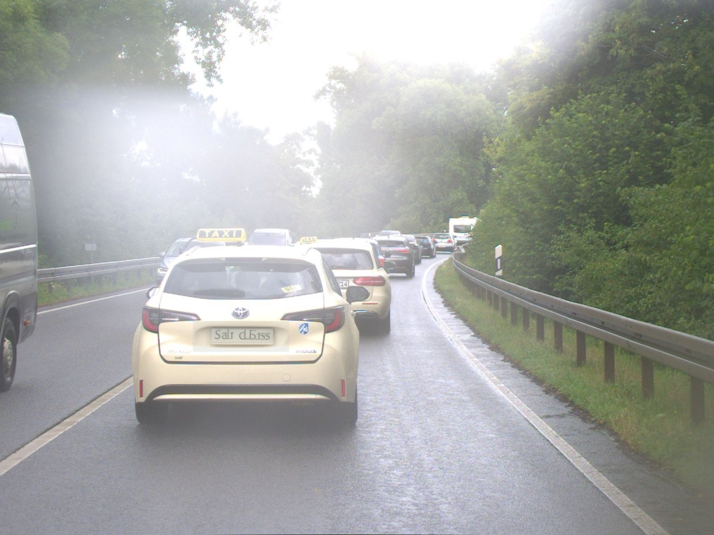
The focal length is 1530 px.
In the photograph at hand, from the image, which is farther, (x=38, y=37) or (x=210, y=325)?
(x=38, y=37)

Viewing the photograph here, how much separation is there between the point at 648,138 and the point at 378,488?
20278mm

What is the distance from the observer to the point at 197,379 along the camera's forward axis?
11.1 metres

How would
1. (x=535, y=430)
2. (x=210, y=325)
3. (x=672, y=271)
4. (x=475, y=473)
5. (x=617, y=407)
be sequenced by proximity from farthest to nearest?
(x=672, y=271) → (x=617, y=407) → (x=535, y=430) → (x=210, y=325) → (x=475, y=473)

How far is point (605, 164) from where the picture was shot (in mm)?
29503

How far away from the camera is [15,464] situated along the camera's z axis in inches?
396

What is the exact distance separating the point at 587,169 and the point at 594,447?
19.8m

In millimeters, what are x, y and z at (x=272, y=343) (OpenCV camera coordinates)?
(-619, 548, 11155)

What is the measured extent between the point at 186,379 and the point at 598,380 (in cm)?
549

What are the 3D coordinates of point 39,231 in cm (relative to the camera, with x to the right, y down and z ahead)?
(-320, -36, 1533)

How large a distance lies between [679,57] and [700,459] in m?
19.4

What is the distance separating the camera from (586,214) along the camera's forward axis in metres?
28.9

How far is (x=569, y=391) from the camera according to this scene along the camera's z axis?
14742 mm

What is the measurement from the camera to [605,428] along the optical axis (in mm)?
12424

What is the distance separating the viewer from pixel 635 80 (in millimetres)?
31168

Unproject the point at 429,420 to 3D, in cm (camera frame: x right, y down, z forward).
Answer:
(60, 126, 1268)

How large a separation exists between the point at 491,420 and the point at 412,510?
4212 mm

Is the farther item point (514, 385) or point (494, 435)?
point (514, 385)

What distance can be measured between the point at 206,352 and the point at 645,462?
3198 mm

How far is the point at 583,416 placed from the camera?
13176 millimetres

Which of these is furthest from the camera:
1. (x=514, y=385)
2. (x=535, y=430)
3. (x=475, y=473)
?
(x=514, y=385)

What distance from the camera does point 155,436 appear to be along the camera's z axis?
445 inches

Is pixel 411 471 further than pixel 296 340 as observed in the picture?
No
